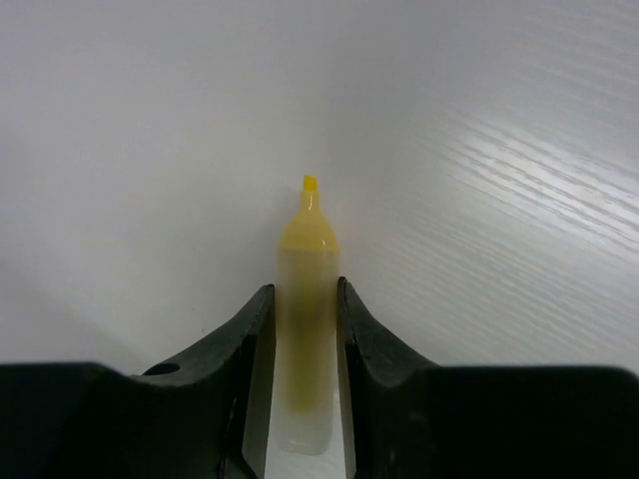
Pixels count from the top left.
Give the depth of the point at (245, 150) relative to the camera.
Approximately 0.173 meters.
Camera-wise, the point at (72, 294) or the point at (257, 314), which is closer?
The point at (257, 314) is nearer the lens.
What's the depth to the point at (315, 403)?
It's 0.150 meters away.
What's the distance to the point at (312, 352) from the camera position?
0.150 meters or so.
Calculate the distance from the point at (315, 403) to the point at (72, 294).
Around 0.134 meters.
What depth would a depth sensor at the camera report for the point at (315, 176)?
It's 0.167 meters away.
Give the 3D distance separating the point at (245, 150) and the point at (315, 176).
I'd say 0.033 meters.
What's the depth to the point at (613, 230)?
Depth: 0.147 meters.
